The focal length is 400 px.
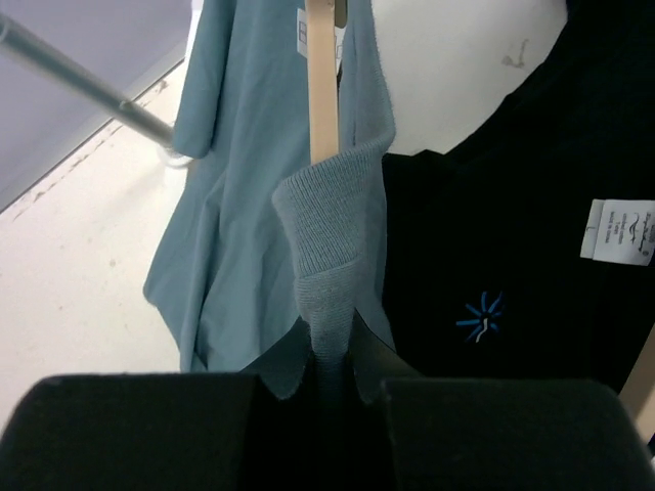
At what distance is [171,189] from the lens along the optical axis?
0.501 m

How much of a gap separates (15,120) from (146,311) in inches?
11.45

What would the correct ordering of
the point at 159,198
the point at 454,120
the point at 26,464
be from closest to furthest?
the point at 26,464
the point at 454,120
the point at 159,198

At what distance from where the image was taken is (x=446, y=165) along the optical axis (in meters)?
0.402

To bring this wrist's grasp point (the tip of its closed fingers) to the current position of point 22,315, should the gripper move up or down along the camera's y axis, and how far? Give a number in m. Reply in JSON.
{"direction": "down", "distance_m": 0.070}

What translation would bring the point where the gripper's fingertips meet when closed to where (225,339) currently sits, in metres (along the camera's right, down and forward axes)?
(-0.107, 0.068, 0.248)

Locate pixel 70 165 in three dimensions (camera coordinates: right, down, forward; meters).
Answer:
(-0.364, -0.119, 0.545)

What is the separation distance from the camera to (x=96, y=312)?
52.5 cm

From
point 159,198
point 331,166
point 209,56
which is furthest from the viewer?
point 159,198

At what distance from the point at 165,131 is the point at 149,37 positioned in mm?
163

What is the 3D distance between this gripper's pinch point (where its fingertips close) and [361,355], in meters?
0.057

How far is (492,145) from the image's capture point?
40.0cm

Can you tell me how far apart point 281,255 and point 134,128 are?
195 millimetres

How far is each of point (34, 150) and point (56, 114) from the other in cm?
7.1

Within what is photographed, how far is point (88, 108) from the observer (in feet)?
1.764

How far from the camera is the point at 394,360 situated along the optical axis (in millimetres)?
90

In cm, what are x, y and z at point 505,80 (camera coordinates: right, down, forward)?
(18.5, -18.7, 43.5)

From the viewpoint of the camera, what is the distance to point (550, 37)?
1.403 ft

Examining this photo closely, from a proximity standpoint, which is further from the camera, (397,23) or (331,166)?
(397,23)

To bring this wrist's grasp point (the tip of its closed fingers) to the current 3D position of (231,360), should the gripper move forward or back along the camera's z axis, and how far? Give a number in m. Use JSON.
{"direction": "forward", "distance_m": 0.244}

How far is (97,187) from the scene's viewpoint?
0.534m

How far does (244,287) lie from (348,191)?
0.298 metres

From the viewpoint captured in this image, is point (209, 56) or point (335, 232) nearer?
point (335, 232)

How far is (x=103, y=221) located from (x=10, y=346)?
224 mm

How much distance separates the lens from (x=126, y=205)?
52.4cm

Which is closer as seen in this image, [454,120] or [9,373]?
[454,120]

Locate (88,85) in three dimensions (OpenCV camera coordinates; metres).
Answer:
(-0.200, -0.135, 0.321)
